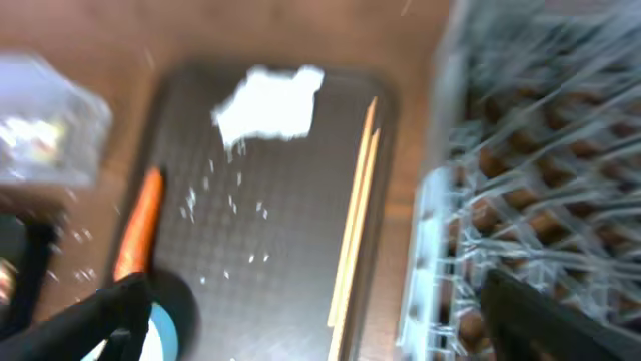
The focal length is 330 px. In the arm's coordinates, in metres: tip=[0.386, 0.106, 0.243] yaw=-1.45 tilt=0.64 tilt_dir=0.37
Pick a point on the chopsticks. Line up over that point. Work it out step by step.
Chopsticks: pixel (356, 231)
Going straight down, the gripper lands at: (363, 258)
Gap right in the picture ≈ -0.007 m
Gap up in the picture ≈ 0.027 m
Picture right, in the arm's axes = (cos(yaw), sin(yaw)) = (cos(-1.45), sin(-1.45)) = (0.121, -0.993)
Picture up, in the arm's axes = (-sin(yaw), cos(yaw)) = (0.993, 0.121)
Move = gap right × picture right + gap up × picture up = -0.007 × (0.121, -0.993) + 0.027 × (0.993, 0.121) = (0.026, 0.010) m
Target = tip + move = (0.386, 0.106) + (0.026, 0.010) = (0.412, 0.116) m
Distance to move = √(0.026² + 0.010²) = 0.028 m
Lined up before the move (within 0.02 m)? 0.028 ≥ 0.02, so no
